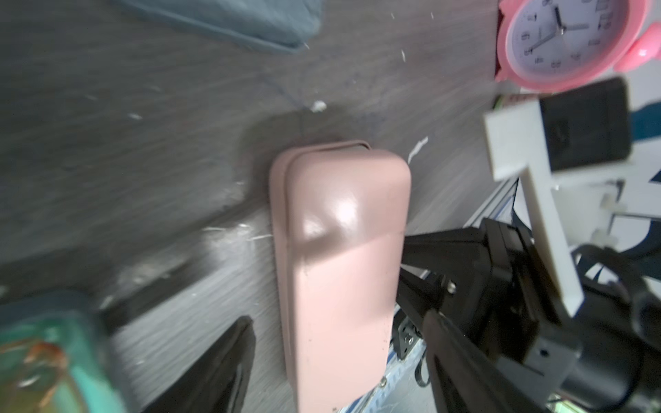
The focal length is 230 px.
Input: Measure the surface at [527, 284] to the surface at [286, 115], straight line.
Output: Approx. 5.5 inches.
Input: Quick check: how far is the surface at [322, 140] from the surface at [315, 97]?
Output: Approx. 0.9 inches.
Input: Please tell me the depth of the surface at [315, 97] as seen from the camera.
Output: Approx. 4.9 inches.
Input: Tell me: the surface at [322, 140] or the surface at [361, 256], which is nearer the camera?
Output: The surface at [361, 256].
Input: How far is the surface at [141, 307] away from the surface at [343, 193]?
Output: Approx. 3.8 inches.
Input: How far does the camera sit from the surface at [343, 193]?
Output: Approx. 3.9 inches.
Input: Estimate how far from the lens the surface at [141, 307] is.
Output: Approx. 3.8 inches.
